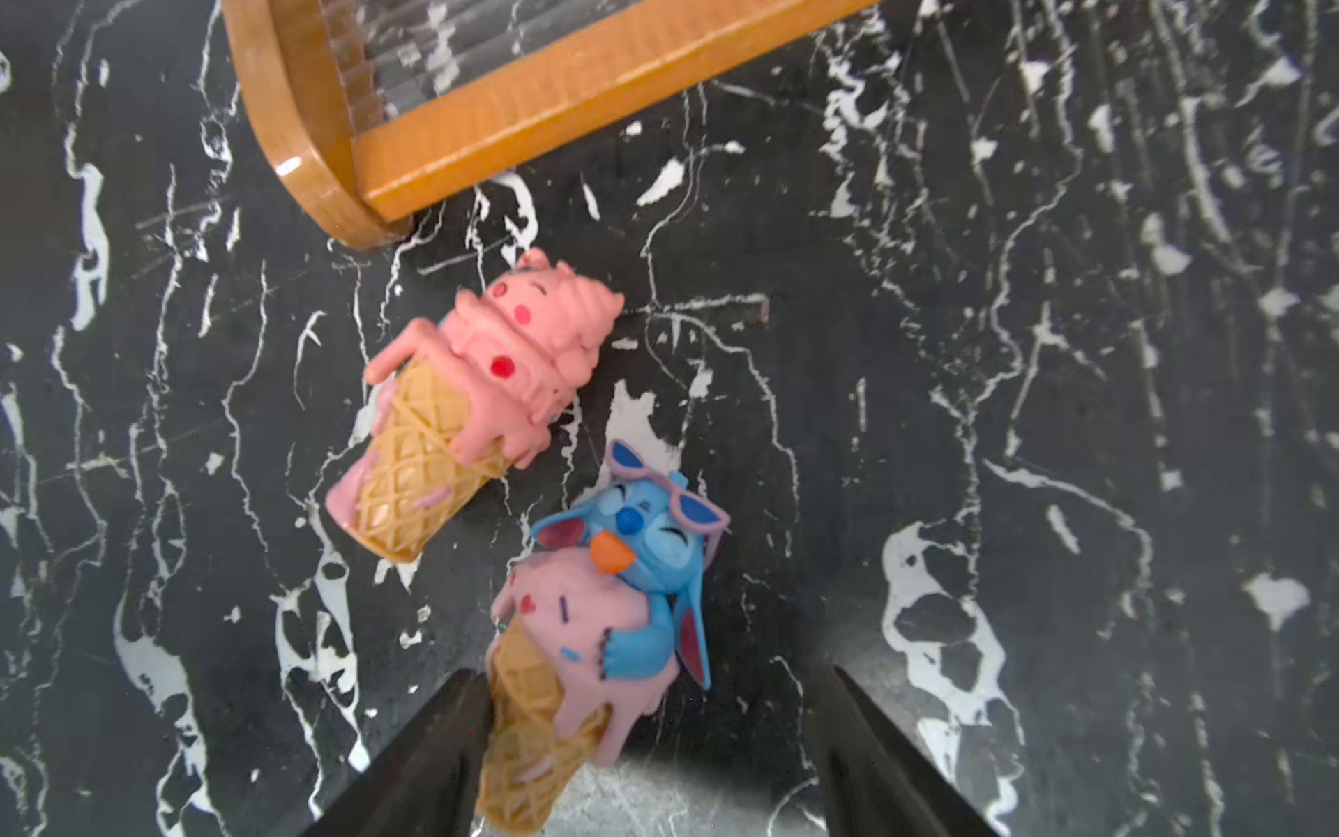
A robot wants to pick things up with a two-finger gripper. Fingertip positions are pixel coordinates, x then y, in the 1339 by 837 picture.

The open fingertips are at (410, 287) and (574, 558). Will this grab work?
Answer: No

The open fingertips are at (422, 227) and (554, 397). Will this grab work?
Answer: No

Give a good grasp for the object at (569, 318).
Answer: [[439, 312], [568, 502]]

